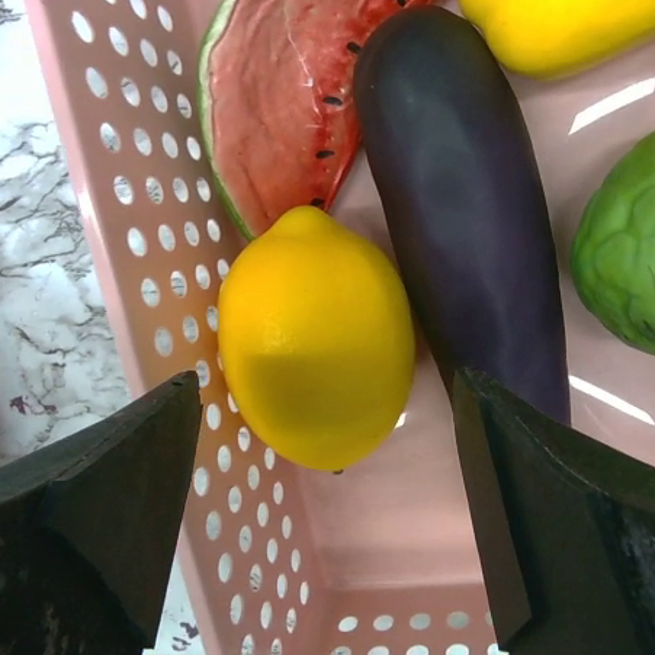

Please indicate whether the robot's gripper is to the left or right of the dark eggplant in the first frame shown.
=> left
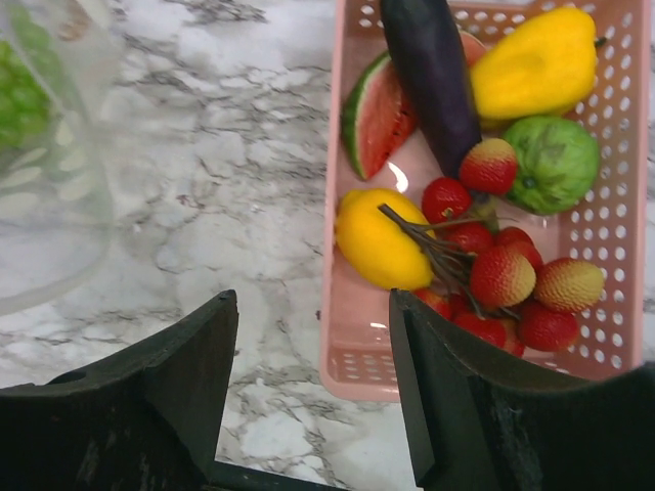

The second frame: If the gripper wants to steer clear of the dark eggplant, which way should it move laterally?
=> left
